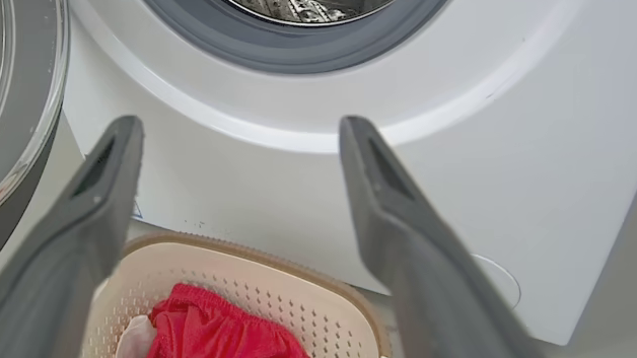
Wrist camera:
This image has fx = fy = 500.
[request] The spot at pixel [242, 85]: less than 1000 millimetres from camera?
[reply] Yes
[request] Estimate depth: the spot at pixel [200, 309]. A rough figure will do. Say it as you would aloud.
[reply] Five hundred fifty-seven millimetres
[request] is the spot at pixel [104, 339] further away than 330 millimetres from cam
[reply] Yes
[request] Distance, the spot at pixel [242, 85] to the spot at pixel [628, 20]? A rough figure will do. Say it as you would aloud.
[reply] Three hundred twenty-three millimetres
[request] How do the spot at pixel [628, 20] and the spot at pixel [596, 221] compare, which is closer to the camera?
[reply] The spot at pixel [628, 20]
[request] How distant is the spot at pixel [200, 309] from the spot at pixel [104, 339]? A rough figure will do. Say it as you would aloud.
[reply] One hundred six millimetres
[request] What distance separates the spot at pixel [475, 161] from the camera? A rough figure will do. Say it as you would aloud.
[reply] Four hundred sixty-nine millimetres
[request] Along the viewing direction, how far away is the spot at pixel [163, 205]? A rough figure will do. Say it as you would aloud.
[reply] Six hundred eighty-two millimetres
